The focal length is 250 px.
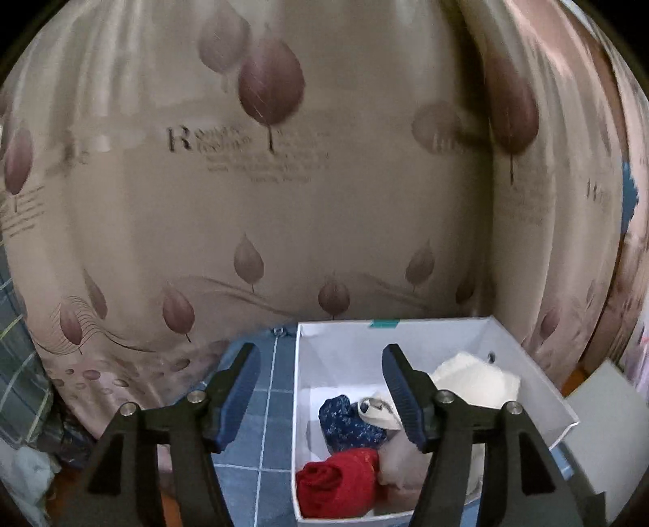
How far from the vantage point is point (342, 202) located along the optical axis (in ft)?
1.14

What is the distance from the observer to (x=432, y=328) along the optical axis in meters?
0.31

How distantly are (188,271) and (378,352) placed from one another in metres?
0.32

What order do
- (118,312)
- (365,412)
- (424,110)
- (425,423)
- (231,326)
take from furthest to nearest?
(231,326) > (118,312) > (424,110) > (365,412) > (425,423)

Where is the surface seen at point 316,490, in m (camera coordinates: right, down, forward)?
(-0.002, 0.146, 0.127)

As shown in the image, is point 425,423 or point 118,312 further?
point 118,312

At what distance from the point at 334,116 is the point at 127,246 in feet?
1.17

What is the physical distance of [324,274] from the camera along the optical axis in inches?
16.53

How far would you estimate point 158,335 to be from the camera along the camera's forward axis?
0.36m

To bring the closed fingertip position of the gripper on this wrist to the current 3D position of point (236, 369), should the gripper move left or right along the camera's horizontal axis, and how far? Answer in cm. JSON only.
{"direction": "left", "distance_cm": 3.2}

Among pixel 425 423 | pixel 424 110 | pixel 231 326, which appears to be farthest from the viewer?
pixel 231 326

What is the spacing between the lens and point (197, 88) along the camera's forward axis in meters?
0.24

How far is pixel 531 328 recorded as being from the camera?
282mm

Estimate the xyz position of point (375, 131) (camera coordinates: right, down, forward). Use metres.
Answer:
(0.075, -0.198, 0.286)

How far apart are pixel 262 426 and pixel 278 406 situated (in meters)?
0.04

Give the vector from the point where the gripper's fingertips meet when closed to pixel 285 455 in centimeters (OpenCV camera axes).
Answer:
(-3.9, 16.9, 10.4)

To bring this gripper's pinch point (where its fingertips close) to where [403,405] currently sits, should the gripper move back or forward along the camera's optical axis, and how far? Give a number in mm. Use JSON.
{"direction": "back", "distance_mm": 49}

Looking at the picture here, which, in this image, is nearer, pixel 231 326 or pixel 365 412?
pixel 365 412

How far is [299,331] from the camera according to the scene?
0.954 ft

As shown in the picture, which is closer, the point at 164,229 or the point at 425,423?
the point at 425,423

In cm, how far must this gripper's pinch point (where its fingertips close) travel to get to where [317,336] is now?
17.7

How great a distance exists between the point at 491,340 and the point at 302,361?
28.3 centimetres

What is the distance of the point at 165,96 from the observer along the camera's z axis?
9.03 inches

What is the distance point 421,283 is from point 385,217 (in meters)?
0.15

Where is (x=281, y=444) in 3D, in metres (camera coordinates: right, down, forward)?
(-0.046, 0.197, 0.249)

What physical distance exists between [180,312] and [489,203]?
56.1cm

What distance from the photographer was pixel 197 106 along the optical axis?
0.25 m
